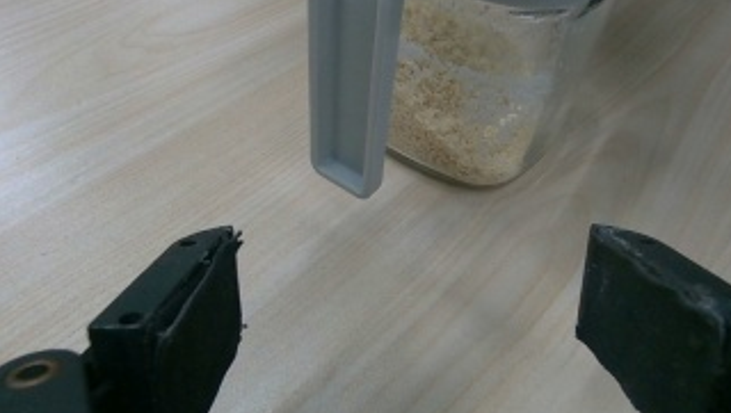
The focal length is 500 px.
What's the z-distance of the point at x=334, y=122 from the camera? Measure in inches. 5.3 in.
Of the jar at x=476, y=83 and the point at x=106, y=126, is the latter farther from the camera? Yes.
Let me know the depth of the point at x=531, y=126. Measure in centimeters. 15.6 cm.
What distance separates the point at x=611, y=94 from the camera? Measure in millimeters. 211 mm.
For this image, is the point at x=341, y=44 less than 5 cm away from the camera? No.
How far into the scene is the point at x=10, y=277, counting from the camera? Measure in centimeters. 14.9 cm.
